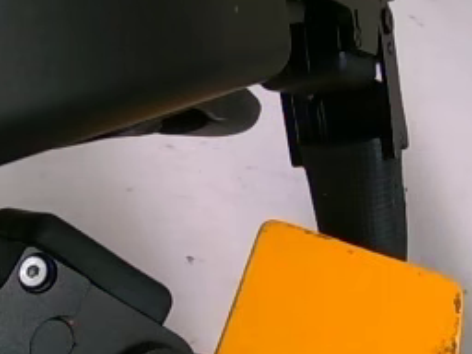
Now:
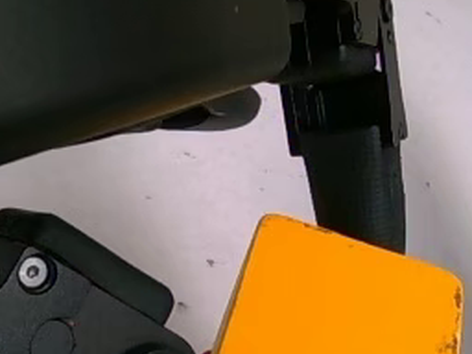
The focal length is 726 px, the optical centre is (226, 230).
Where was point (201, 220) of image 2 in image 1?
[183, 215]
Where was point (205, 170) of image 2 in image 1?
[188, 164]
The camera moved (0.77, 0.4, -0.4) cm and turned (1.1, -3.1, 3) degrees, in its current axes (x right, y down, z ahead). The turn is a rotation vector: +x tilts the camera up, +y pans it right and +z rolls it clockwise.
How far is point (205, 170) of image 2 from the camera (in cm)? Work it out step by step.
Match in image 1: (188, 164)
Lens distortion: small
With the camera's turn undone = (188, 164) rotated by (-1.1, 3.1, -3) degrees = (224, 179)
Parallax in x = 224 - 205 = 19 px
Pixels from centre = 224 - 226 = -2 px
Depth = (focal length · move right - pixels from centre · move ahead) / parallax = (726 · 0.77 - (-2) · (-0.4)) / 19 = (559.02 - 0.8) / 19 = 558.22 / 19 = 29.4 cm
